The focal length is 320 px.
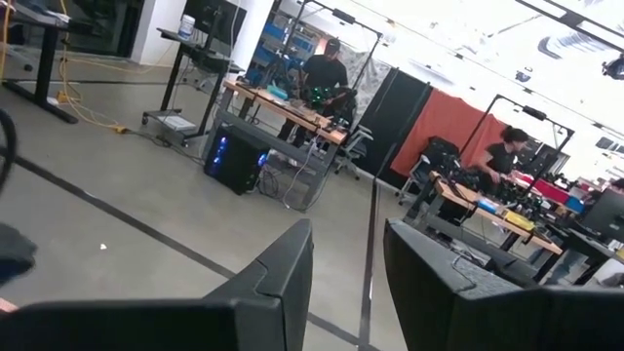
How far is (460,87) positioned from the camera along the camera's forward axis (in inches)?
186.63

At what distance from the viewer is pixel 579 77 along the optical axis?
14.272 feet

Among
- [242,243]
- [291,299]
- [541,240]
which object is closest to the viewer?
[291,299]

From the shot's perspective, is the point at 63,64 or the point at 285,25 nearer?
the point at 63,64

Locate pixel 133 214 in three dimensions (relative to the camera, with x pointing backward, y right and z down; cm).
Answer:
(-206.6, -122.1, 25.3)

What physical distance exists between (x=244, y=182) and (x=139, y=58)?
11.194 ft

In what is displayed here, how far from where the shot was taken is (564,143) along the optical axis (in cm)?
349.1

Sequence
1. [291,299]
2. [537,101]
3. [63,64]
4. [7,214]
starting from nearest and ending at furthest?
[291,299]
[7,214]
[63,64]
[537,101]

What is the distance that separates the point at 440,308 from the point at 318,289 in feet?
7.70

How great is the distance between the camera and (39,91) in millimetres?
2651

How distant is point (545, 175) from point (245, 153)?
345.5cm

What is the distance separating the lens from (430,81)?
480.1cm

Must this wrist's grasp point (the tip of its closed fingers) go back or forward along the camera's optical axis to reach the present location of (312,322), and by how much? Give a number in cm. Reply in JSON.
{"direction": "forward", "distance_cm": 184.9}

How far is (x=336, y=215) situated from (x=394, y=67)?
2.55 m

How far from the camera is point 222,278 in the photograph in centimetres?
194.0

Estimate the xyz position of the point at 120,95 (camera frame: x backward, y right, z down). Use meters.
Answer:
(-3.679, -2.329, -0.949)

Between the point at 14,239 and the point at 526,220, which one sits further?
the point at 526,220

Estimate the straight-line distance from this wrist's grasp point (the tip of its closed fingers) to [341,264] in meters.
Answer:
2.70

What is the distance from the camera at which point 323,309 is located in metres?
2.11

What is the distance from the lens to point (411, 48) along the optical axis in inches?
186.73

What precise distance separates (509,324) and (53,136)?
3133mm

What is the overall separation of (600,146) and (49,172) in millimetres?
5987

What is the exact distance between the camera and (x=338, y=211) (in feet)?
12.06

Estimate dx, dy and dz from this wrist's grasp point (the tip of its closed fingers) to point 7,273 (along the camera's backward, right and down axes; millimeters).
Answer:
(-111, -229, 50)

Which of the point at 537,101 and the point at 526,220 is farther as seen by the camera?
the point at 537,101

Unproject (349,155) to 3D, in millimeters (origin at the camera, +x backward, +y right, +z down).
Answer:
(-5095, 507, -325)

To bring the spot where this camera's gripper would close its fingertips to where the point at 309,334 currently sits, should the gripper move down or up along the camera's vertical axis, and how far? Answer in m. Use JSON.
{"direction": "down", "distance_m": 0.927}
